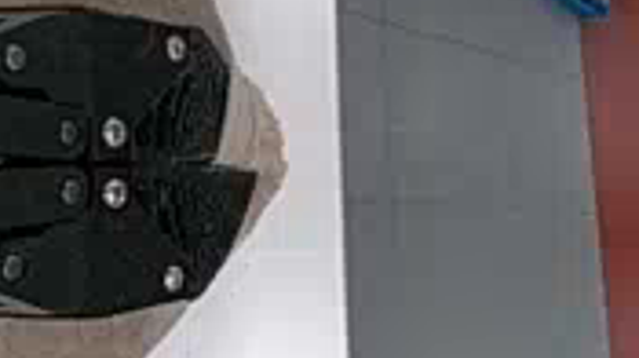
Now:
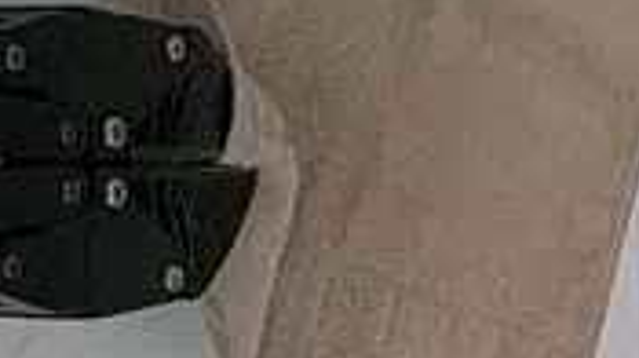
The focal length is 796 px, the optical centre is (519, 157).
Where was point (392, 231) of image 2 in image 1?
out of view
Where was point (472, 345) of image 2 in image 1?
out of view
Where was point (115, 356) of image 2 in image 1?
out of view
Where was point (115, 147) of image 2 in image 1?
on the gripper
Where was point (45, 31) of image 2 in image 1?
on the gripper
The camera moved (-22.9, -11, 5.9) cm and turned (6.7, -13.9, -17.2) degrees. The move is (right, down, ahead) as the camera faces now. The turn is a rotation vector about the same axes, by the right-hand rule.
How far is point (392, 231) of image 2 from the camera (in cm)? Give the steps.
Match in image 1: out of view, so can't triangulate
Depth by eye ≈ 32.8 cm
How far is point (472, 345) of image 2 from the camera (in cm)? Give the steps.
Match in image 1: out of view, so can't triangulate
Depth by eye ≈ 34.9 cm
